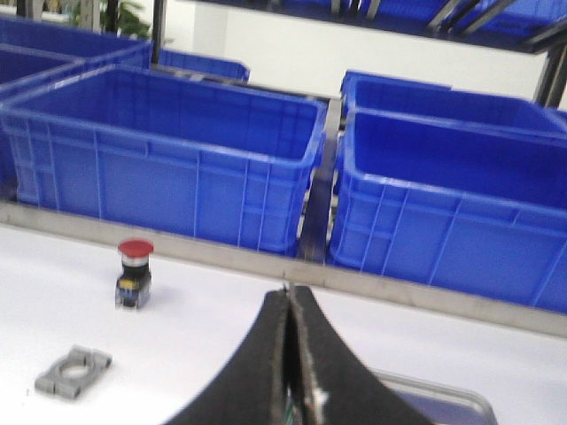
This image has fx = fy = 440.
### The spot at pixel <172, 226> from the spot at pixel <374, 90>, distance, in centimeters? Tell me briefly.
From the spot at pixel <172, 226> to the spot at pixel <374, 90> it is 67.9 cm.

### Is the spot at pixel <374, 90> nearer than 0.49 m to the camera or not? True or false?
false

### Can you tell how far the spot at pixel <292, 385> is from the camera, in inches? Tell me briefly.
The estimated depth of the spot at pixel <292, 385> from the camera is 3.7 in.

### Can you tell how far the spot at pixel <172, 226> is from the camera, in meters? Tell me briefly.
The spot at pixel <172, 226> sits 0.622 m from the camera.

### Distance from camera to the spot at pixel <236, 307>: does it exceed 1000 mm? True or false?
false

